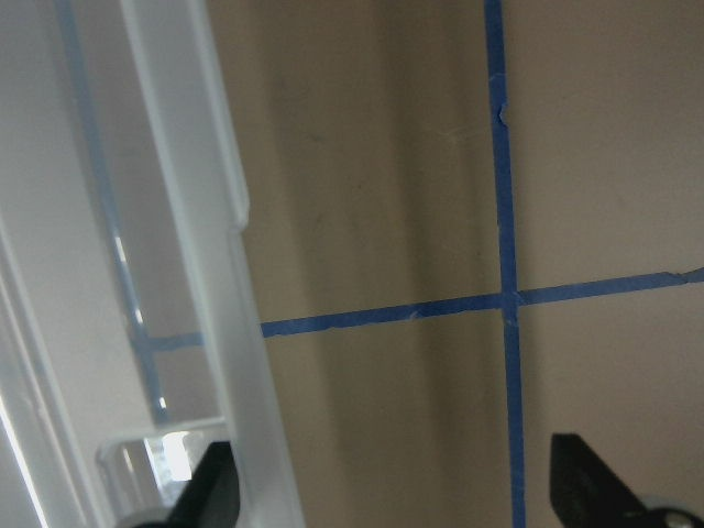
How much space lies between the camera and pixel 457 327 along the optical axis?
33.1 centimetres

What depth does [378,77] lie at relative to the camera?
0.293 m

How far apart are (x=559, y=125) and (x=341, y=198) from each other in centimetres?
13.6

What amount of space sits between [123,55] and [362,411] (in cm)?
26.1

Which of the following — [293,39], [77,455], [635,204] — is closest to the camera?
[293,39]

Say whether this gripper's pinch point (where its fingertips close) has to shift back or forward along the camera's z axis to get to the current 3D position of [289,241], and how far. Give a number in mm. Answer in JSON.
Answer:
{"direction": "forward", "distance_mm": 154}

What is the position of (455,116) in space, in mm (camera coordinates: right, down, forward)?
(59, -87, 299)

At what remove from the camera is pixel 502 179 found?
30.9cm

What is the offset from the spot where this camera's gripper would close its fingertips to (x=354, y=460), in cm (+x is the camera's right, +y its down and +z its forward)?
(-1.1, 7.7, 19.2)

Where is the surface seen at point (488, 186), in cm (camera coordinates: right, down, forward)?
(8.1, -4.7, 31.0)

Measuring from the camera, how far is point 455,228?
31.5 cm

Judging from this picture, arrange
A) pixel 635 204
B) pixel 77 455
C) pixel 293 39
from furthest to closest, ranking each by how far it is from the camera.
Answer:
pixel 77 455 > pixel 635 204 > pixel 293 39

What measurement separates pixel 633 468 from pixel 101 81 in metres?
0.426

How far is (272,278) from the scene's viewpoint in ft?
1.048

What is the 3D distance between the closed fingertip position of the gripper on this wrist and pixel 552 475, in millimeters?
47

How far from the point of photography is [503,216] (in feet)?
1.032

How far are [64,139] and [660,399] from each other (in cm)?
41.4

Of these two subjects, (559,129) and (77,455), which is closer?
(559,129)

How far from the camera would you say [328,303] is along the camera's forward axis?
32.4 centimetres

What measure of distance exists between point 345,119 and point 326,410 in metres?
0.188

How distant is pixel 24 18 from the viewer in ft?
0.916

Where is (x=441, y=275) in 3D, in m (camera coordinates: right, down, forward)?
(0.055, 0.007, 0.322)

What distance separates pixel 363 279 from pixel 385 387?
76 mm

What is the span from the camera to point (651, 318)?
1.093ft

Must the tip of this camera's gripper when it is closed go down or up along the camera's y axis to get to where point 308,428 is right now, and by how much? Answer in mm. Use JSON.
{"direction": "down", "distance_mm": 53}

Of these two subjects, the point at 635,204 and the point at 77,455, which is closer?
the point at 635,204

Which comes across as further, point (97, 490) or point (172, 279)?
point (97, 490)
